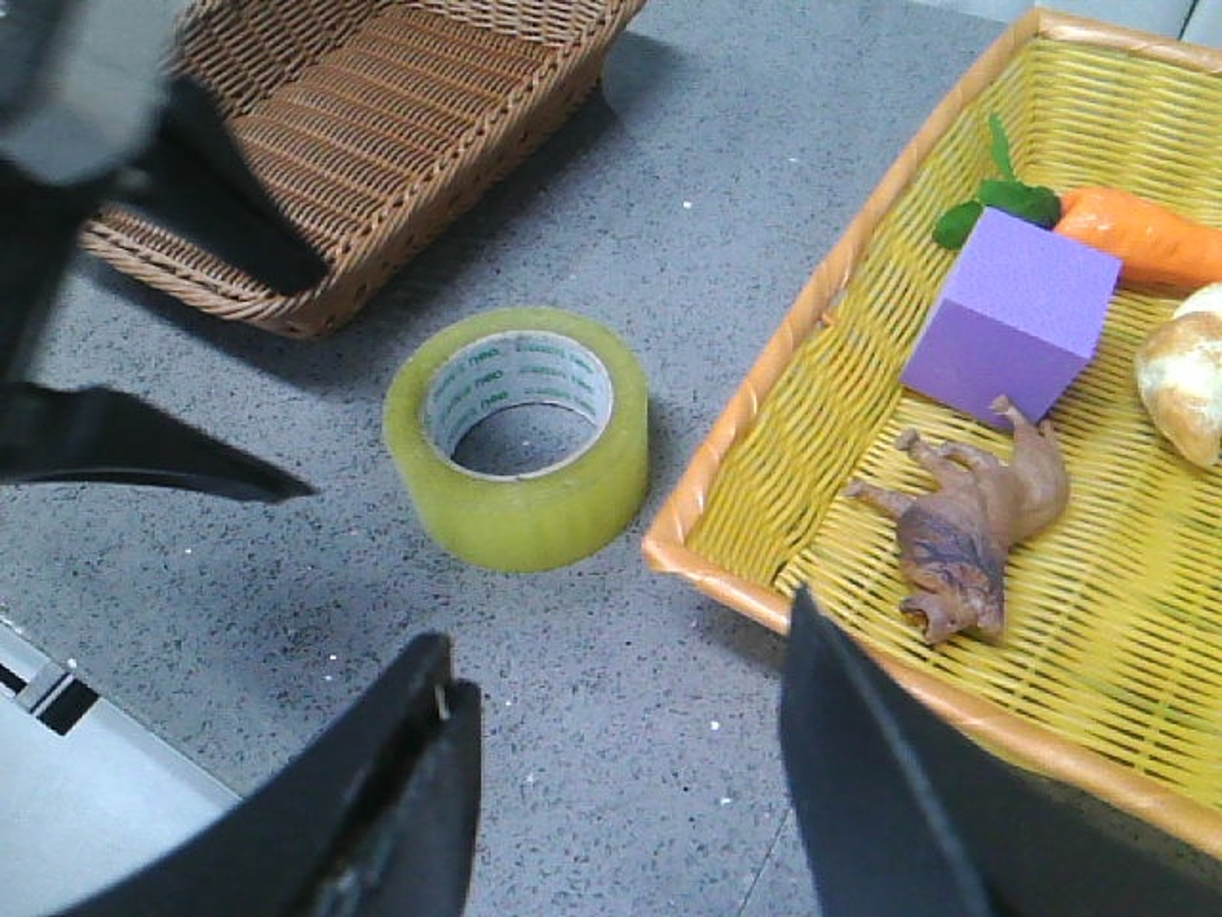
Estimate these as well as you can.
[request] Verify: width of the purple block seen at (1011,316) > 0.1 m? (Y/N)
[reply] N.
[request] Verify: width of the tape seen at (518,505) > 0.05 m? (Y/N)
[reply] Y.
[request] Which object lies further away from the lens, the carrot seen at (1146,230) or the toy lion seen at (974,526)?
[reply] The carrot, by depth.
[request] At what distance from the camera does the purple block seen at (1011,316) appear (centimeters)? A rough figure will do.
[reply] 37 cm.
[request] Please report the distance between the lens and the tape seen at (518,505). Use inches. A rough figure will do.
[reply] Looks like 14 in.
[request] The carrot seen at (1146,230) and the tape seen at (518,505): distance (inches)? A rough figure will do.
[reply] It's about 12 in.
